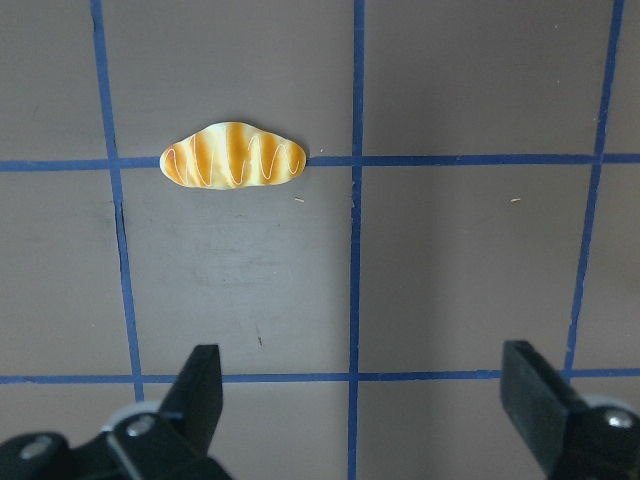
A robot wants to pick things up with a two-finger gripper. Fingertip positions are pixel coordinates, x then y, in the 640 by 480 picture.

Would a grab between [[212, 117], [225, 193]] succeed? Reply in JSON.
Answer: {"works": true}

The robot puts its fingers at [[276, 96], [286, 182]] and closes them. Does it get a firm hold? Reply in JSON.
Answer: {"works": false, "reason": "off_balance"}

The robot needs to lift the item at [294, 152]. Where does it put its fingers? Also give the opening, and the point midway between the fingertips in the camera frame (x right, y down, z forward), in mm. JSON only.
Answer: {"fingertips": [[233, 111], [237, 196]], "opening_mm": 81, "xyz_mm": [-90, -81, 451]}

